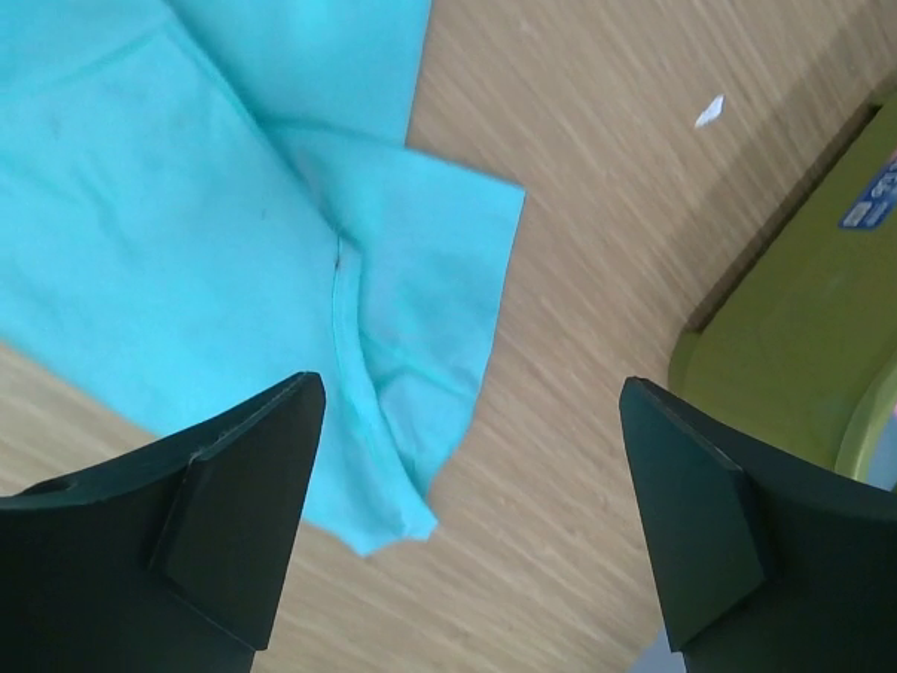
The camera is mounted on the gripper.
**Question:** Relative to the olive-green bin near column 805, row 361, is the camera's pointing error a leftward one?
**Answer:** Yes

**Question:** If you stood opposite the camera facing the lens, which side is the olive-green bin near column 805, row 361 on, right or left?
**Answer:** Left

